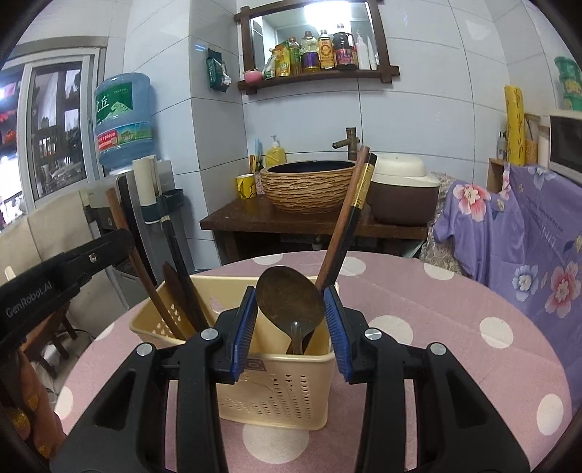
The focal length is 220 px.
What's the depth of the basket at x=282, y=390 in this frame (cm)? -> 11.8 cm
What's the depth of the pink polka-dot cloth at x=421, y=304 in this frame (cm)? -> 30.4 cm
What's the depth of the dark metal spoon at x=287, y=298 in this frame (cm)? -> 12.2 cm
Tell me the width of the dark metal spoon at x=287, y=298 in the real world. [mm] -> 44 mm
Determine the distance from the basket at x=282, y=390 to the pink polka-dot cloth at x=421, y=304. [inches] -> 11.2 in
